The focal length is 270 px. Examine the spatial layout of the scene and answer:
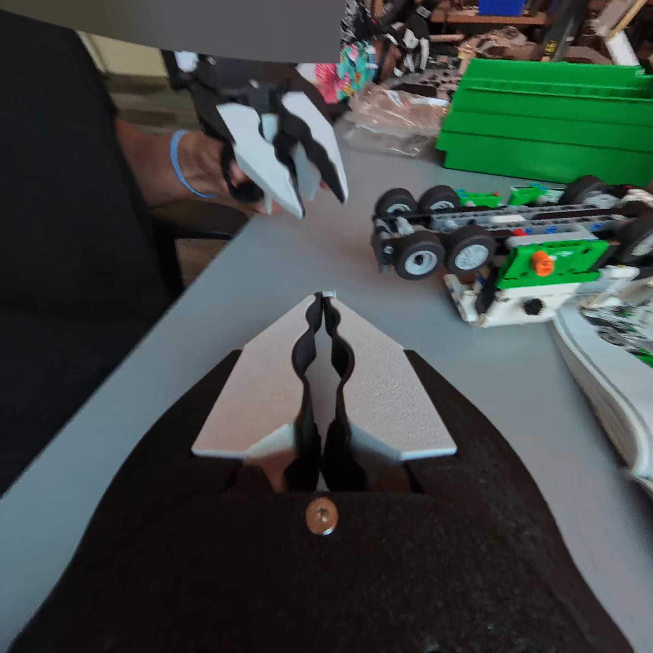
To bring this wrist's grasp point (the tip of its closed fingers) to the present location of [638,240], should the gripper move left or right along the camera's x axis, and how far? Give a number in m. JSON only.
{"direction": "right", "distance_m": 0.192}

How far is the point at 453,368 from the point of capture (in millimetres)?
215

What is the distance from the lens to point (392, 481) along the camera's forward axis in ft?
0.19

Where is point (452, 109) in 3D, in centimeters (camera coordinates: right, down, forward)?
(17.4, -29.9, 37.7)

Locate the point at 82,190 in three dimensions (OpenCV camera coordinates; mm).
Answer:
(-204, -114, 229)

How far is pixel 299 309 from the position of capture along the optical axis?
4.68 inches

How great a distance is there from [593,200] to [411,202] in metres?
0.14

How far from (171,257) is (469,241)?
1.705 feet

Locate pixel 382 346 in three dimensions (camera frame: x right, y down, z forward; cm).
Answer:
(2.0, 0.7, 9.7)

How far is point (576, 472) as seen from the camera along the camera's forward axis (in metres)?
0.17

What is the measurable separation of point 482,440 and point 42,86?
34.2 cm

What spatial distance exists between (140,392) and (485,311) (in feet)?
0.90

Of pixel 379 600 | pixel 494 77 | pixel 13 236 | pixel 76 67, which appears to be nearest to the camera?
pixel 379 600

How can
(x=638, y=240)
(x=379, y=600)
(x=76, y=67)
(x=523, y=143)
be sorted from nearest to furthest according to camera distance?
1. (x=379, y=600)
2. (x=638, y=240)
3. (x=76, y=67)
4. (x=523, y=143)

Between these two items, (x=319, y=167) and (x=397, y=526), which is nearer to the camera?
(x=397, y=526)

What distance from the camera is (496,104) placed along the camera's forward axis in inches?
14.10

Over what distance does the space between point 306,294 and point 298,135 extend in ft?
0.42

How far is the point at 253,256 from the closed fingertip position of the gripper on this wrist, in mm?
185

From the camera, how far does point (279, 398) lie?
78 mm

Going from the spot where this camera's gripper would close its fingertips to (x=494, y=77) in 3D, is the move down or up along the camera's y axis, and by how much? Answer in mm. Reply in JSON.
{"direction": "up", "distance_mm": 421}

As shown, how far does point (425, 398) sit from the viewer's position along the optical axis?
7.8cm

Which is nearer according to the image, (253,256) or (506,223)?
(506,223)

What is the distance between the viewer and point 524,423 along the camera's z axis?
188 millimetres

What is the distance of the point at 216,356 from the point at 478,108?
17.94 inches

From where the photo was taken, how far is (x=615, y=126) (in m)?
0.34

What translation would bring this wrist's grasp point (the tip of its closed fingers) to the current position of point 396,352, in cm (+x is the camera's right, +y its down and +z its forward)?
(2.5, 2.4, -5.8)

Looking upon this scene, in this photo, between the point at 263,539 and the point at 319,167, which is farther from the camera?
the point at 319,167
